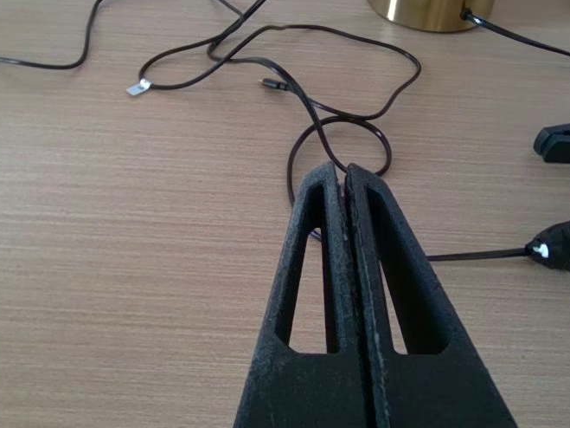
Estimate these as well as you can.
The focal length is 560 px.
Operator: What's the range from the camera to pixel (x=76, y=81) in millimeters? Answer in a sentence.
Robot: I'd say 433 millimeters.
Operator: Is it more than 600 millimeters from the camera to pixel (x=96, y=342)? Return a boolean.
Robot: false
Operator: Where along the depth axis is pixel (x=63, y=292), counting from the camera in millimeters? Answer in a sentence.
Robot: Pixel (x=63, y=292) sits about 311 millimeters away.
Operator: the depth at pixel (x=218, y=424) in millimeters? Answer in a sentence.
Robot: The camera is 266 millimeters from pixel (x=218, y=424).
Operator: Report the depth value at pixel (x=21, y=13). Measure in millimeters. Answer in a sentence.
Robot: I'd estimate 490 millimeters.
